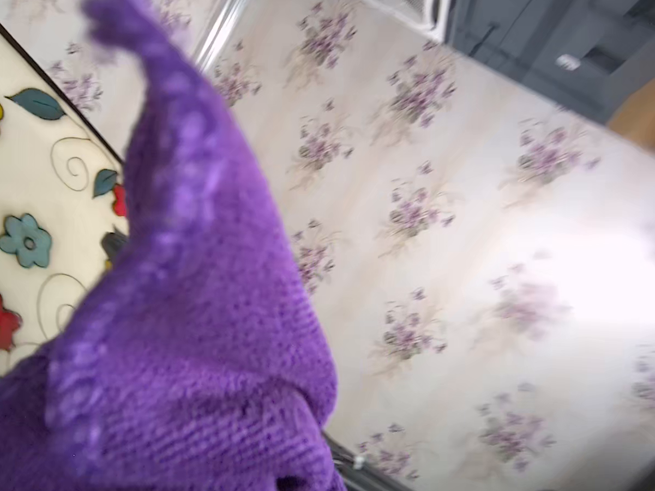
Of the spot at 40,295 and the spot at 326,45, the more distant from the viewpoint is the spot at 326,45.
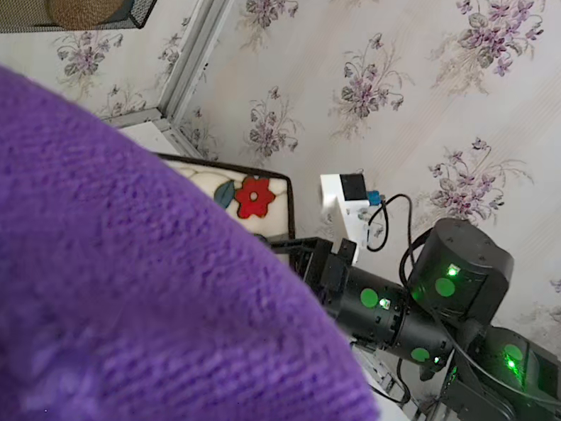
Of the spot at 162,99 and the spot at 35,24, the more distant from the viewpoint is the spot at 162,99.
